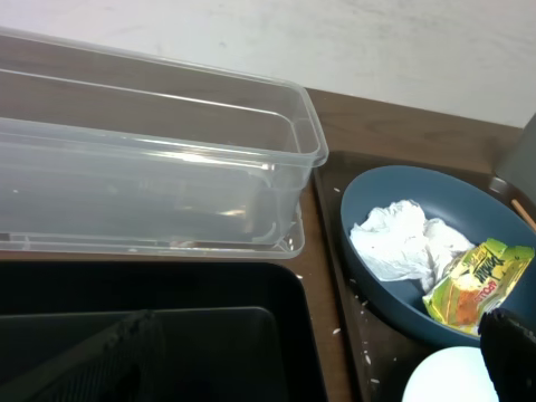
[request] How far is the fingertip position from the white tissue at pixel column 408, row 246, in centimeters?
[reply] 24.4
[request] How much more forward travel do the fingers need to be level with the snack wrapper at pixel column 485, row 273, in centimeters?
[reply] 19.4
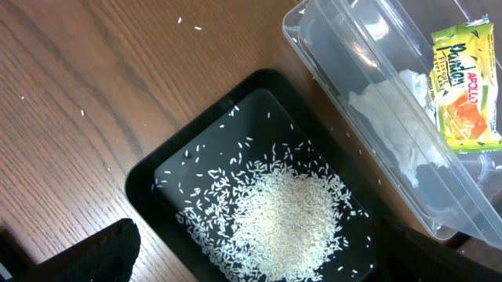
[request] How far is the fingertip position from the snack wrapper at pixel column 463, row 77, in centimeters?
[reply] 28.3
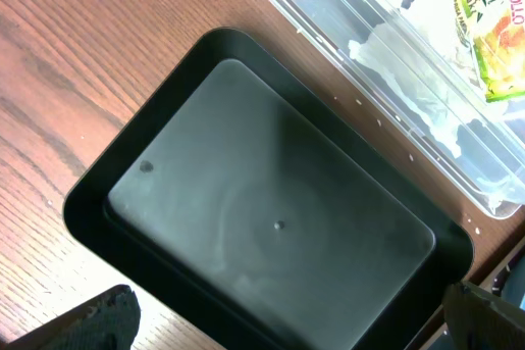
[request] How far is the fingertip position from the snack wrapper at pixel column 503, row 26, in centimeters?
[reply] 26.1
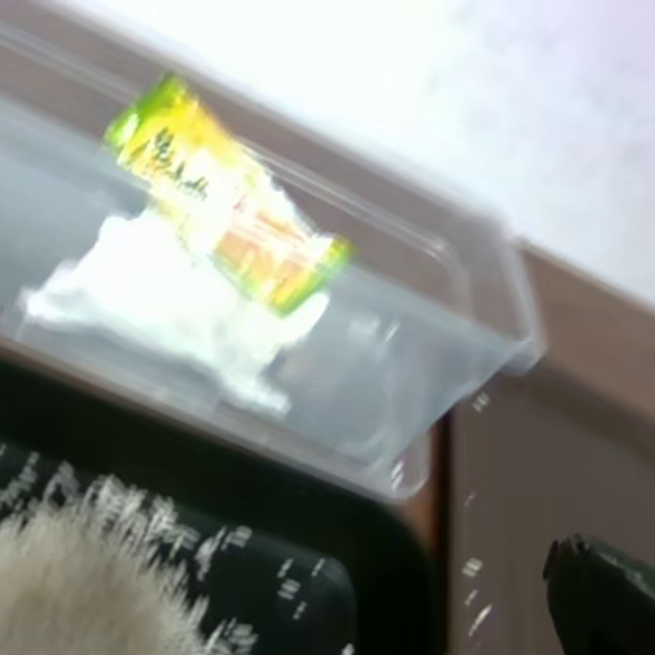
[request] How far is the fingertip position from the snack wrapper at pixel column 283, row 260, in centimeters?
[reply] 15.7
